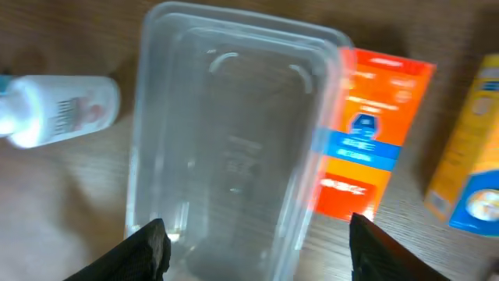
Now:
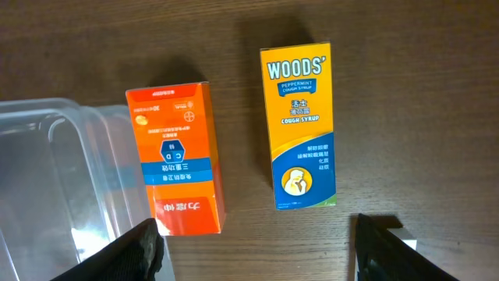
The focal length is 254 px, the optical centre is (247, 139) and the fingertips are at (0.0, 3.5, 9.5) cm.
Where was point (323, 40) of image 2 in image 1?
out of view
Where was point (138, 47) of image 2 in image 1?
[354, 3]
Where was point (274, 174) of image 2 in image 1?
[468, 189]
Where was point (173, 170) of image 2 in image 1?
[353, 146]
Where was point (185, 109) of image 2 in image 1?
[401, 87]
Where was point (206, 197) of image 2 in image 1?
[375, 186]
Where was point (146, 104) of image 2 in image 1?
[361, 67]
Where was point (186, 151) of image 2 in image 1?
[380, 132]
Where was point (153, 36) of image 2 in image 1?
out of view
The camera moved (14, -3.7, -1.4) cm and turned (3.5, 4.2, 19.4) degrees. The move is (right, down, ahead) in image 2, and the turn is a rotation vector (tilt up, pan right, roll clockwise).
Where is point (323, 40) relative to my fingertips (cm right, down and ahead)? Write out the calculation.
Match in image 1: out of view, so can't triangulate
Estimated depth ≈ 23.6 cm
Right of the camera = (x - centre x) * depth / focal length = (323 - 247) * 23.6 / 254 = 7.1 cm
Down from the camera = (y - centre y) * depth / focal length = (40 - 139) * 23.6 / 254 = -9.2 cm
Offset = (right, down, depth) - fingertips = (7.1, -9.2, 23.6) - (0.0, 3.5, 9.5) = (7.1, -12.7, 14.1) cm
Would the fingertips close on that exact spot? no
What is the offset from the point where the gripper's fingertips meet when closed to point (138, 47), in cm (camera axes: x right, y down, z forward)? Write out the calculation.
Match in image 1: (354, 3)
Lens distortion: small
With the camera's turn undone = (354, 3) rotated by (-3.5, -4.2, -19.4) degrees = (285, 2)
Shift in x = 285 - 138 = 147 px
Pixels from centre = 285 - 247 = 38 px
Depth = (focal length * move right - pixels from centre * move ahead) / shift = (254 * 14 - 38 * (-1.4)) / 147 = (3556 - (-53.2)) / 147 = 3609.2 / 147 = 24.6 cm
Right of the camera = (x - centre x) * depth / focal length = (138 - 247) * 24.6 / 254 = -10.6 cm
Down from the camera = (y - centre y) * depth / focal length = (47 - 139) * 24.6 / 254 = -8.9 cm
Offset = (right, down, depth) - fingertips = (-10.6, -8.9, 24.6) - (0.0, 3.5, 9.5) = (-10.6, -12.4, 15.1) cm
Would the fingertips close on that exact spot? no
